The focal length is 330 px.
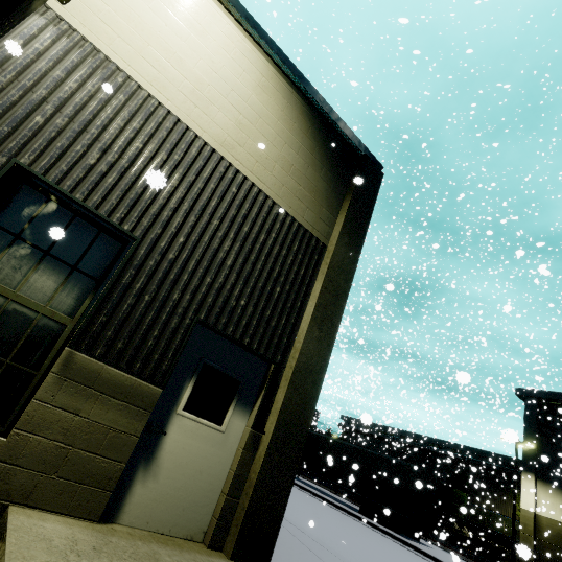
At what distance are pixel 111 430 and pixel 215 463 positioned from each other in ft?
5.23

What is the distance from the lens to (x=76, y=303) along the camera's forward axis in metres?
3.86

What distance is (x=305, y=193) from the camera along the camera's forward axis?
20.8 feet

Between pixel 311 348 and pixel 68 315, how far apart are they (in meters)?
3.61

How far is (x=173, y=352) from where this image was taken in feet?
14.4

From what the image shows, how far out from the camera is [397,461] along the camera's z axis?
21.3 m

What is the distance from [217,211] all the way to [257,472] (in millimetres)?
3822

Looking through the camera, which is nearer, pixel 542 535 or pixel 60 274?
pixel 60 274

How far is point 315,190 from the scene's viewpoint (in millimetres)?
6524

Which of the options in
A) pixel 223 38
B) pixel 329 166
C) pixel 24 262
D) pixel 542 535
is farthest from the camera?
pixel 542 535

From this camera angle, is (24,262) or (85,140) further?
(85,140)

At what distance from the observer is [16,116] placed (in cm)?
357

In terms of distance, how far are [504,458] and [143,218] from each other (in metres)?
52.4

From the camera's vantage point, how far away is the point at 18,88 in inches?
142

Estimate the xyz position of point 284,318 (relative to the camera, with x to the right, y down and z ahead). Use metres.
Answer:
(0.05, 0.61, 5.62)

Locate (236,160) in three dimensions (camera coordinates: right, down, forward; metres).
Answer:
(-0.74, -2.00, 5.42)

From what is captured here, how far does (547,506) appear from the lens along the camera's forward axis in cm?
3104

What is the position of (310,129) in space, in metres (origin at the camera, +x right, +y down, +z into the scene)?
(0.58, -3.05, 6.67)

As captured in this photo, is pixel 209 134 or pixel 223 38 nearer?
pixel 209 134

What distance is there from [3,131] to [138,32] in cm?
246

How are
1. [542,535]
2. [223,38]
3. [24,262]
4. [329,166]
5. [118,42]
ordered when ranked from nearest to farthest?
1. [24,262]
2. [118,42]
3. [223,38]
4. [329,166]
5. [542,535]

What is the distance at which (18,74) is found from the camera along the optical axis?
363cm

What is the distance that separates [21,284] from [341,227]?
515 centimetres
